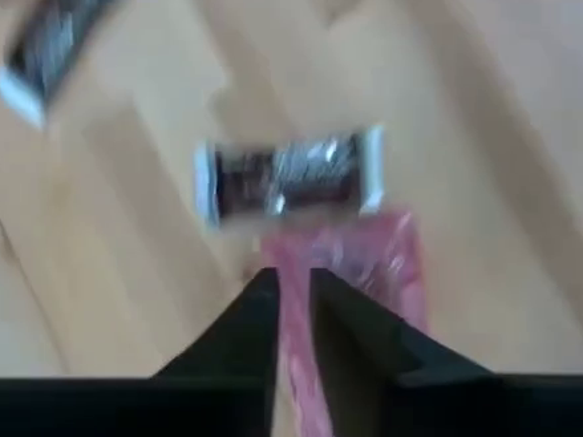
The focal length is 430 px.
1. distance camera point <166, 266>
Tell me briefly.
Roughly 18.7 cm from the viewpoint.
2. distance camera the dark candy at <291, 178>
Tell me briefly.
Roughly 17.5 cm from the viewpoint.
3. distance camera the pink candy at <351, 268>
Tell me briefly.
Roughly 17.3 cm from the viewpoint.
4. distance camera point <482, 51>
Tell me briefly.
Roughly 16.3 cm from the viewpoint.
5. distance camera point <303, 157>
Tell me briefly.
Roughly 17.4 cm from the viewpoint.
6. distance camera point <526, 207>
Tell me briefly.
Roughly 16.6 cm from the viewpoint.
7. please estimate depth for point <349, 420>
Tell me briefly.
Depth: 7.8 cm.
8. If I'm looking through this camera, how far away is point <367, 263>? Tell me briefly.
17.2 cm.
